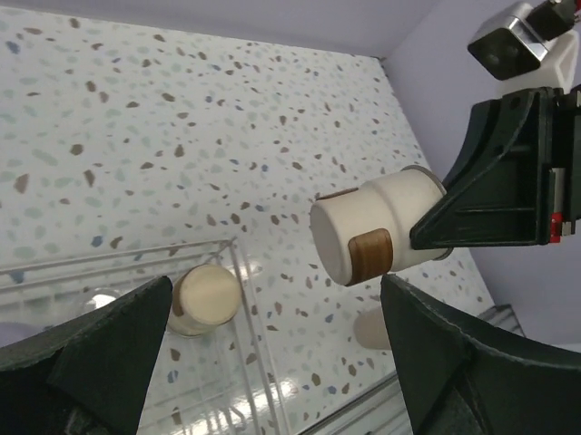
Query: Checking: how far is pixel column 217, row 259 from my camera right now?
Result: 522 mm.
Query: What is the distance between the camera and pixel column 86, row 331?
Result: 88 mm.
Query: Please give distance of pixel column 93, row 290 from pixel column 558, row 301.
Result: 881 mm.
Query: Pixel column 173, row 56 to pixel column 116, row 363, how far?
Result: 639 mm.
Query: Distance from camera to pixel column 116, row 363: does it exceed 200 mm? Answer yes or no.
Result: No.
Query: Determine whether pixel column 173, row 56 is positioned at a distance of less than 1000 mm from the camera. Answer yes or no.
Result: Yes.
